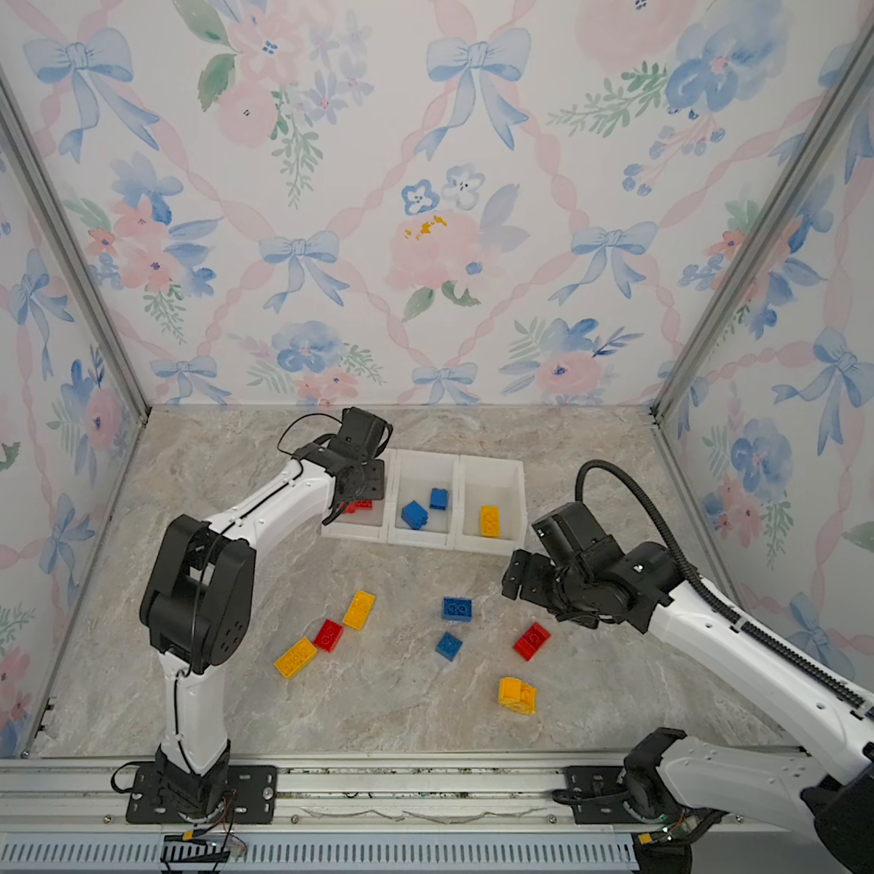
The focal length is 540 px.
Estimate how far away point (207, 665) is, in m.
0.54
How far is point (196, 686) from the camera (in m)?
0.56
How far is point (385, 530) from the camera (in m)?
0.98
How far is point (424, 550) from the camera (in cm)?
100.6
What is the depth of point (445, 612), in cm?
91.3
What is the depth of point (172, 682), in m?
0.57
